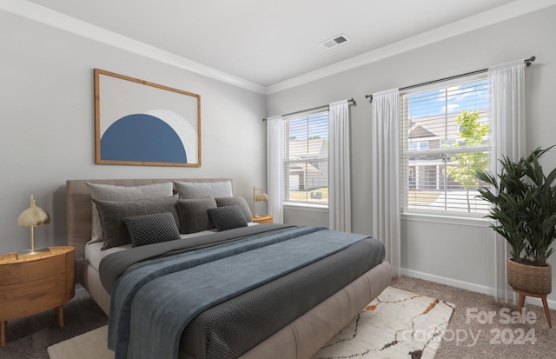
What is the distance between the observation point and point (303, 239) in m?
2.51

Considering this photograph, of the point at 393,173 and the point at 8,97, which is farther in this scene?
the point at 393,173

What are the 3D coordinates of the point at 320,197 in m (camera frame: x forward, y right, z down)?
(4.37, 0.66, 0.28)

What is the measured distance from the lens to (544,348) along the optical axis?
194 centimetres

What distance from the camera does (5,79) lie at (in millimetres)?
2484

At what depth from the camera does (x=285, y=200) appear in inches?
190

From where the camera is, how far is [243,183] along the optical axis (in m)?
4.60

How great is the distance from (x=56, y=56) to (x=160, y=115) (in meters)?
1.12

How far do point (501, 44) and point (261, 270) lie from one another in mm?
3144

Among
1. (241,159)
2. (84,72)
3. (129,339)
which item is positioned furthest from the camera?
(241,159)

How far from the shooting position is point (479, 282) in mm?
2891

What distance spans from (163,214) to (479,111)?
337cm

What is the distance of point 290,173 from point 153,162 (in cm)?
219

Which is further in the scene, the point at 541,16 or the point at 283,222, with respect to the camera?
the point at 283,222

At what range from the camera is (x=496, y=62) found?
277 cm

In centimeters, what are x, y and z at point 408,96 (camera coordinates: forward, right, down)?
(341, 159, -102)

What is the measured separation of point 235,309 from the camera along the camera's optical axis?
1.29 m

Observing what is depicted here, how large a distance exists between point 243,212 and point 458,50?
3.01 meters

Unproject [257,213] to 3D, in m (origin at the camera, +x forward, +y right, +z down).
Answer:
(4.81, -0.35, 0.58)

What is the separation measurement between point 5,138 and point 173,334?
2542 millimetres

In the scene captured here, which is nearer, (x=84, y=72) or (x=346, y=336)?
(x=346, y=336)

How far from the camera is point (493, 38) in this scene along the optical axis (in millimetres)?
2787

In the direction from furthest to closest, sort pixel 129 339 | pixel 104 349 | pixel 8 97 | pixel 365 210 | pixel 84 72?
pixel 365 210, pixel 84 72, pixel 8 97, pixel 104 349, pixel 129 339
